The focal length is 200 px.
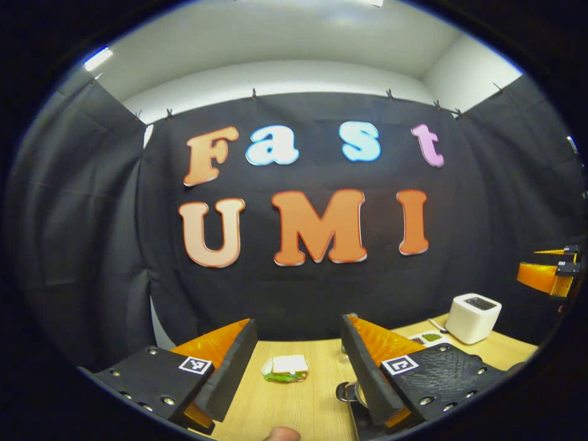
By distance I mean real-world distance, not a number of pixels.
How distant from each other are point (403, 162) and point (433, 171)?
145 mm

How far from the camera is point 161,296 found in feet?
2.20

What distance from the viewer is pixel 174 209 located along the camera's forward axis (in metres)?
0.72

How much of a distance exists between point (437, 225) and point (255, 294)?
0.75 metres

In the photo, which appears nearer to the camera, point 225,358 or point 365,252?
point 225,358

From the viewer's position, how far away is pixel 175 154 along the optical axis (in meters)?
0.70

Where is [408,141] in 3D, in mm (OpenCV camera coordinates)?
(470, -374, 649)

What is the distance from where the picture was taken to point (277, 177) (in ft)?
2.20

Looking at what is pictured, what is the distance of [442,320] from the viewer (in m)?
0.52

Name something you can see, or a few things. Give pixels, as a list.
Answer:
- white box (472, 316)

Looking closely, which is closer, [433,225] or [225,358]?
[225,358]

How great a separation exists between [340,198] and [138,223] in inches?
33.64

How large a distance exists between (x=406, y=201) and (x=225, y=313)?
85.3 centimetres

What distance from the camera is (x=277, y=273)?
2.162 ft

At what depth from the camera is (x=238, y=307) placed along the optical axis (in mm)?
667

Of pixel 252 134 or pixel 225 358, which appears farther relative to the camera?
pixel 252 134

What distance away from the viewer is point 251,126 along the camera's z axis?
0.68 metres

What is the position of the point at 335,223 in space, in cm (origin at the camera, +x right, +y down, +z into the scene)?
(13.9, 1.0, 64.8)
